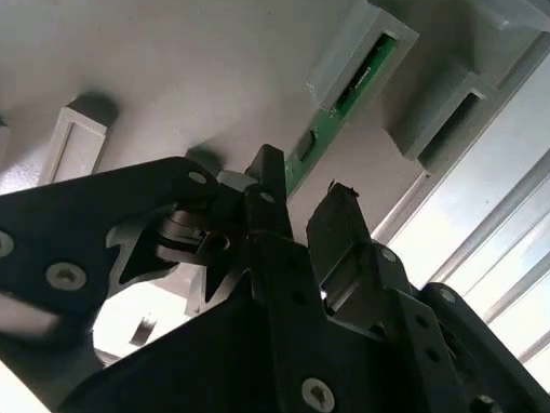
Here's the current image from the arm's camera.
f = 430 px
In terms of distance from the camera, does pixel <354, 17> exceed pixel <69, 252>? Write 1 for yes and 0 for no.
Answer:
1
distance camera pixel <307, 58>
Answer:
15.8 cm
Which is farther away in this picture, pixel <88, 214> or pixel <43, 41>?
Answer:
Pixel <43, 41>
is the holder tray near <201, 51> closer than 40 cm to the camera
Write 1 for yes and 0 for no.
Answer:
1
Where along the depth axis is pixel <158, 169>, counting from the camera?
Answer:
10.9 cm
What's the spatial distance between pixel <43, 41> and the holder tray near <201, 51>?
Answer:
5.8 cm
